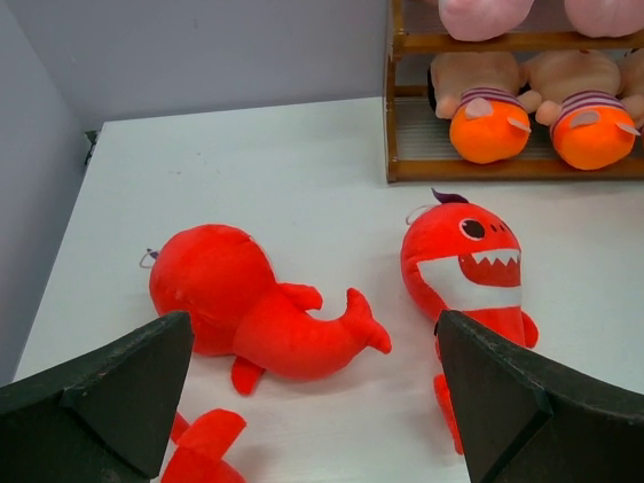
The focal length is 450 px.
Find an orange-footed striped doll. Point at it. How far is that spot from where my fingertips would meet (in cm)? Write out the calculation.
Where the fingertips would meet: pixel (314, 318), depth ~ 14.9 cm
Orange-footed striped doll: pixel (593, 124), depth ~ 46.8 cm
Forward = object depth - fingertip depth = 46.8 - 14.9 = 31.9 cm
Right of the fingertips ~ 28.1 cm
Down from the fingertips ~ -16.9 cm
Total distance = sqrt(forward**2 + right**2 + down**2) = sqrt(31.9**2 + 28.1**2 + (-16.9)**2) = 45.7 cm
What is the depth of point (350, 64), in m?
0.638
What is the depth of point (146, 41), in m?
0.588
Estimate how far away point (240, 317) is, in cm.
37.2
